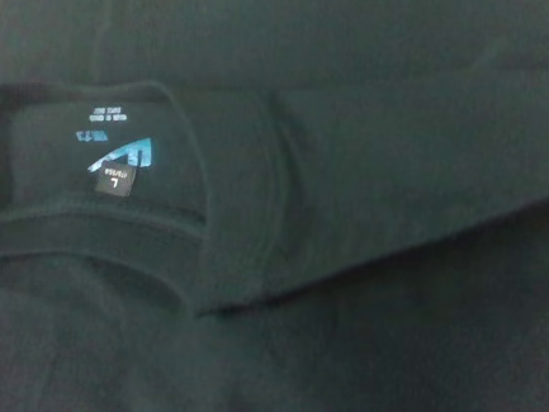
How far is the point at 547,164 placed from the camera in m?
0.24

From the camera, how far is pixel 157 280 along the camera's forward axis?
0.955 feet

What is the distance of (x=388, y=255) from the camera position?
0.25 meters

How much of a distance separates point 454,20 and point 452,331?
4.50 inches

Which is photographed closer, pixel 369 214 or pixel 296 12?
pixel 369 214

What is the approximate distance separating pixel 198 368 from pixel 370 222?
3.07 inches

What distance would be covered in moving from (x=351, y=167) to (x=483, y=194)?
50 millimetres

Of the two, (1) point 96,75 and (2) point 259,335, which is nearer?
(2) point 259,335

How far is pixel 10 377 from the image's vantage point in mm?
298

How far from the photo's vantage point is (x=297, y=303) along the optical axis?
264 mm

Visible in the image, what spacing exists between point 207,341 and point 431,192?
93 mm

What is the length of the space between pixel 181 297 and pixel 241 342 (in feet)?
0.11

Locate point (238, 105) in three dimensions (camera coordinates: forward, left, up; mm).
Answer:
(311, 14, 40)

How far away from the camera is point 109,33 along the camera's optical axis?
1.195 ft

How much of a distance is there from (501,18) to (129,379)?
18.3cm

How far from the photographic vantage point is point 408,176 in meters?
0.27

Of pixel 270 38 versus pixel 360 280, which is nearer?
pixel 360 280

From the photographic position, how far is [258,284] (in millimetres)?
269

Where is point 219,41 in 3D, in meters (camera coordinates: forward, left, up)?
(0.330, 0.023, 0.070)

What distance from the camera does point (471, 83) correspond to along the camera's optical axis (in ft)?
0.88

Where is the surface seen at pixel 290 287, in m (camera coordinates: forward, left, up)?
(0.265, -0.006, -0.028)
